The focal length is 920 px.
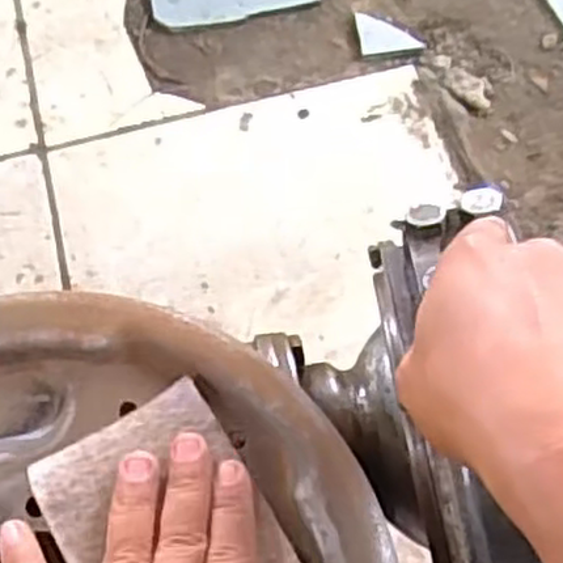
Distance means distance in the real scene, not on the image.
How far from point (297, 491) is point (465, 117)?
0.62m

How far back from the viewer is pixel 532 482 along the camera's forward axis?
247 mm

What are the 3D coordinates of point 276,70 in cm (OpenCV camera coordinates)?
(-0.5, -22.2, 96.8)

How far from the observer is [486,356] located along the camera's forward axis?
0.904ft

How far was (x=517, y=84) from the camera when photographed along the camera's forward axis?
952 mm

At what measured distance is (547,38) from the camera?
0.96m

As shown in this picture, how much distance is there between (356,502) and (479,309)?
0.413ft

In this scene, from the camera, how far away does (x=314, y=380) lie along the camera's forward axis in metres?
0.45

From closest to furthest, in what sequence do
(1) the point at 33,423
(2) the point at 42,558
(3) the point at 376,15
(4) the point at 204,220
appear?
(2) the point at 42,558 → (1) the point at 33,423 → (4) the point at 204,220 → (3) the point at 376,15

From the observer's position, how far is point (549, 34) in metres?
0.96

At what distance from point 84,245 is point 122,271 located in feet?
0.17

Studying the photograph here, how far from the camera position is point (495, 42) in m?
0.97

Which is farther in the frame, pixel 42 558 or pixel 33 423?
pixel 33 423

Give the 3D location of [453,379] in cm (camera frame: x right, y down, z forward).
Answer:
(5.3, 3.0, 28.1)

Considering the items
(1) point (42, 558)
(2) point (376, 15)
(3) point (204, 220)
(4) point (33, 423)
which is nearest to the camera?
(1) point (42, 558)

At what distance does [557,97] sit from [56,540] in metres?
0.73

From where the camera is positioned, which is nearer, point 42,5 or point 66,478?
point 66,478

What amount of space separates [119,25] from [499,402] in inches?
32.68

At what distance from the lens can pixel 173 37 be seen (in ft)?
3.22

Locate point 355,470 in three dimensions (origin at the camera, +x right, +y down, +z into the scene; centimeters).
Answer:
(3.1, 8.0, 38.7)

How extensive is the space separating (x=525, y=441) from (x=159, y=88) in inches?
30.53

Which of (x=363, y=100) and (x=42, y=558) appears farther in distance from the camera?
(x=363, y=100)

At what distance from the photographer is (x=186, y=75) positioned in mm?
968
